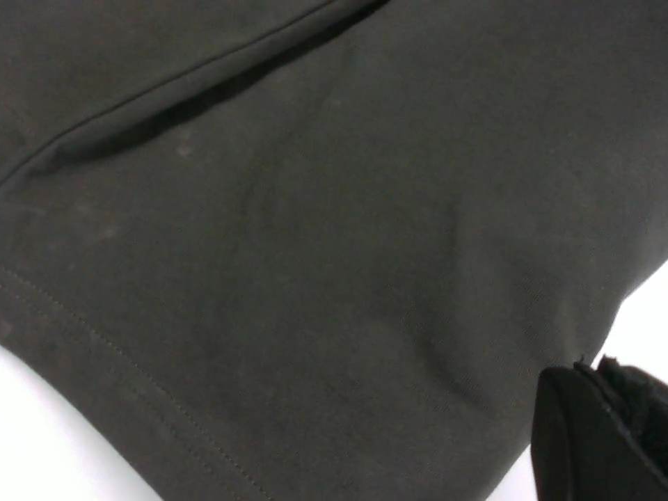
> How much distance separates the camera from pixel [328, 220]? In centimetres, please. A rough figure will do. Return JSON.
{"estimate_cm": 23}
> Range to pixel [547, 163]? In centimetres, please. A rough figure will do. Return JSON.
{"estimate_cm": 23}
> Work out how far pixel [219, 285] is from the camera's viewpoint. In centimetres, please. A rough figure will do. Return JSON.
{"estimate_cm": 23}
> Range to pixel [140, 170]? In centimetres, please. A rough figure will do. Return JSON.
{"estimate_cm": 24}
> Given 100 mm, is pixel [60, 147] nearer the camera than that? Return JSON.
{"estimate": false}
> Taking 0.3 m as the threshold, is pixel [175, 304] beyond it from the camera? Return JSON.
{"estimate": false}
